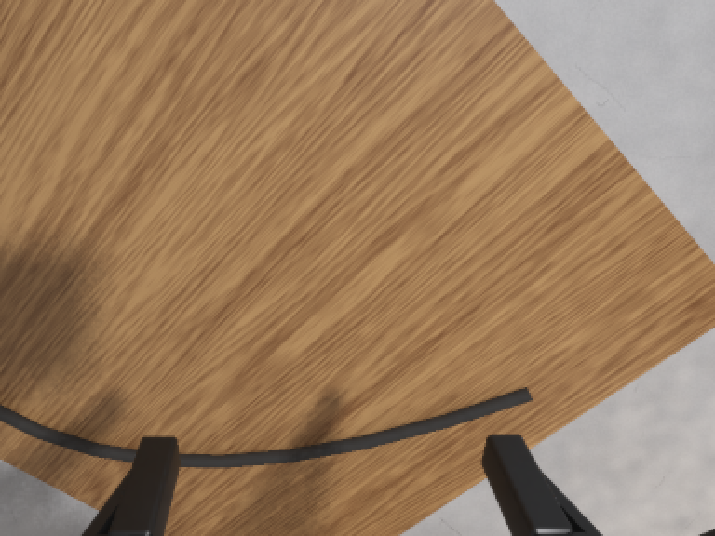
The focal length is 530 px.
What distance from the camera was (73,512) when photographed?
9.81 inches

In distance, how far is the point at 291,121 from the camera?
17.4 centimetres

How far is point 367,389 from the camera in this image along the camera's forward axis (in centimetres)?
22.9

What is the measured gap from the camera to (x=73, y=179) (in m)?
0.174

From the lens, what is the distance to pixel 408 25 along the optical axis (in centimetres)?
16.5

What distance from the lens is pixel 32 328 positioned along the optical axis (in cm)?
19.8

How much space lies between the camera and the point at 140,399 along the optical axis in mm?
220

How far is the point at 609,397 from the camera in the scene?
24.5cm

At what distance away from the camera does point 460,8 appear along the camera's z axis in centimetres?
16.5
